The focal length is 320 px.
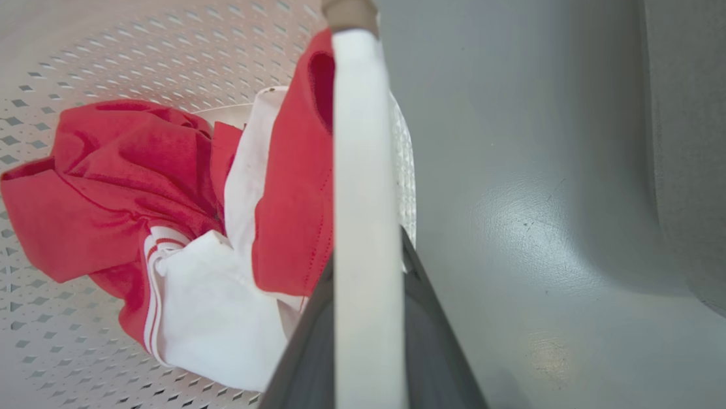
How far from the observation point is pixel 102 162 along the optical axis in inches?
6.45

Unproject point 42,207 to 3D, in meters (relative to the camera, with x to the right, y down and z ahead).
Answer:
(-0.171, 0.002, 0.163)

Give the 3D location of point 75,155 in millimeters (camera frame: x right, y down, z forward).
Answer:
(-156, -27, 168)

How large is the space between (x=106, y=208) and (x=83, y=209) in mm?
13

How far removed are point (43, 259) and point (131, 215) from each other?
60 millimetres

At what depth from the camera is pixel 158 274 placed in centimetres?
15.4

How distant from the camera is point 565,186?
23.3 cm

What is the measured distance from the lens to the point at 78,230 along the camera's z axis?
0.163 metres

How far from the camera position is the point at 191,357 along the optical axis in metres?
0.165

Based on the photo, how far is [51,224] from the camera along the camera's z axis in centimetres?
16.3

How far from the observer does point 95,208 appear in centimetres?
16.1

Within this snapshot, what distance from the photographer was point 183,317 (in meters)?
0.160

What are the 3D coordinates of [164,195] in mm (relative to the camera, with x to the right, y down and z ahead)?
(-107, -5, 172)

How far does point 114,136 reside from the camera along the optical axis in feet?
0.566

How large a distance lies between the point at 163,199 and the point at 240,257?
57 millimetres
